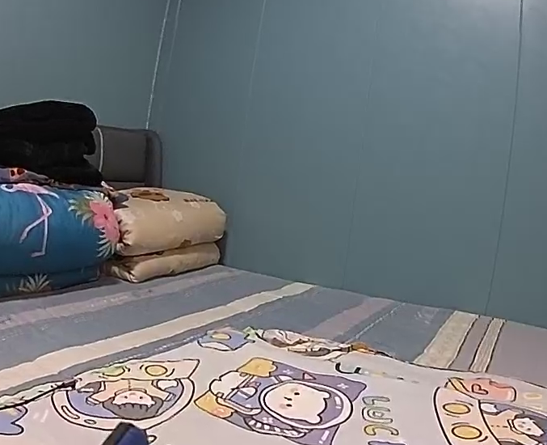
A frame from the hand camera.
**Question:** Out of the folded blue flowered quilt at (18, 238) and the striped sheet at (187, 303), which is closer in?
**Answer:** folded blue flowered quilt

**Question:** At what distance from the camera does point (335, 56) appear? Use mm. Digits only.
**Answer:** 2039

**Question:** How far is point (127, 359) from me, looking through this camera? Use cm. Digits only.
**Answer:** 104.9

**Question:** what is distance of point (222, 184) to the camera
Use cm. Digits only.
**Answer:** 237.7

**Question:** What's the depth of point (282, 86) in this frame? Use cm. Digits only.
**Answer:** 218.8

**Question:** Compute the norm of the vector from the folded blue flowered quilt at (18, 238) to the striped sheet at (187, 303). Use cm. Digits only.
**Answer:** 58.6

